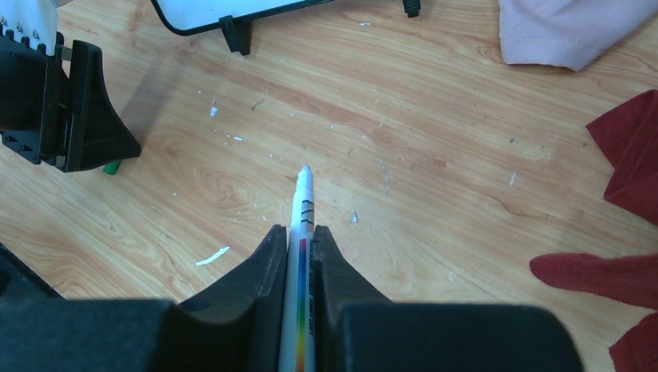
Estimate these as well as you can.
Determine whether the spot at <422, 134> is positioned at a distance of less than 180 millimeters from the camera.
no
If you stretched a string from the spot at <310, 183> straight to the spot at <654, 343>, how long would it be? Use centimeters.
about 22.6 centimeters
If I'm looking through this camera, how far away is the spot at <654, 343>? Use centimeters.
about 22.8 centimeters
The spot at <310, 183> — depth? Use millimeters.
about 182 millimeters
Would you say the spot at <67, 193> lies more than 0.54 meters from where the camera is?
no
